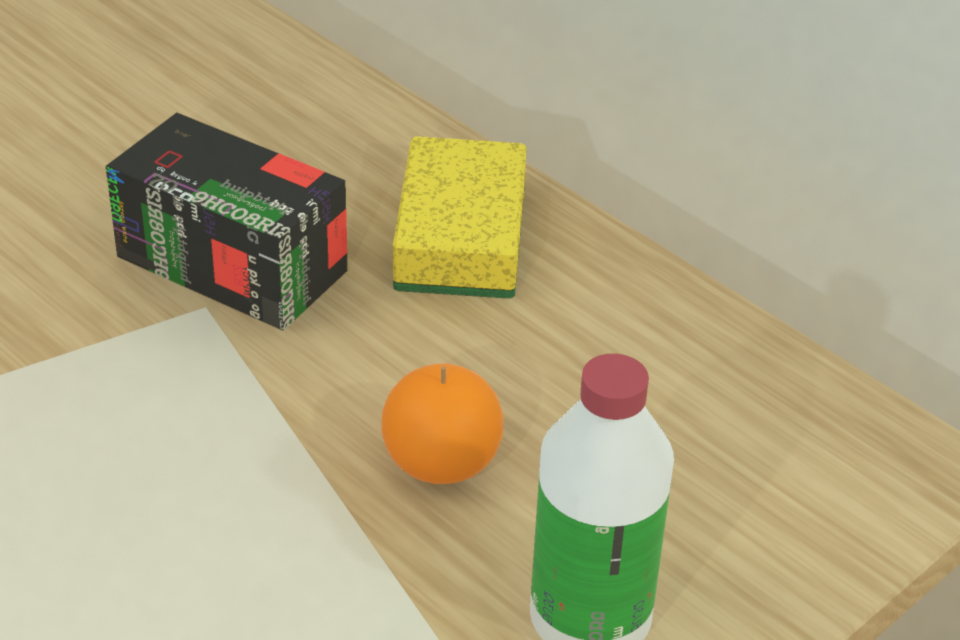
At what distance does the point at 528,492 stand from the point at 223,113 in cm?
40.3

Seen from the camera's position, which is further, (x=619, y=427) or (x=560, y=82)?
(x=560, y=82)

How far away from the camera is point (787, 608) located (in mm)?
940

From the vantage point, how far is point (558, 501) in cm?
85.2

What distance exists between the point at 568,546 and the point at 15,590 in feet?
0.939

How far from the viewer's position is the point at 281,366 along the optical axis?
1067 millimetres

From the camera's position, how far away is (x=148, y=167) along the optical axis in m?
1.090

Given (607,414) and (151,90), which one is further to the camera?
(151,90)

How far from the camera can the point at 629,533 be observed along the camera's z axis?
0.854 meters

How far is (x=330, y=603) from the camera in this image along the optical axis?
93.3 centimetres

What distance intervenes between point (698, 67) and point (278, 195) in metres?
0.316

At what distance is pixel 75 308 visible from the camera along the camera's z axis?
43.31 inches

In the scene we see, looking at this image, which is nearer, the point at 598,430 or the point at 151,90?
the point at 598,430

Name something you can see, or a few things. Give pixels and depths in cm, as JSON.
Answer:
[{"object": "sponge", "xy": [460, 218], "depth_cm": 111.7}, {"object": "bottle", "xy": [601, 510], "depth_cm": 84.1}]

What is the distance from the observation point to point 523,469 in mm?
1009

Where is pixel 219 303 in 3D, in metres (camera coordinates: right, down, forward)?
(-0.156, -0.010, 1.107)

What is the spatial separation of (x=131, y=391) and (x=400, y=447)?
17.5 cm

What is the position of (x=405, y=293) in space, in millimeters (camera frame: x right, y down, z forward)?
(-45, -16, 1119)
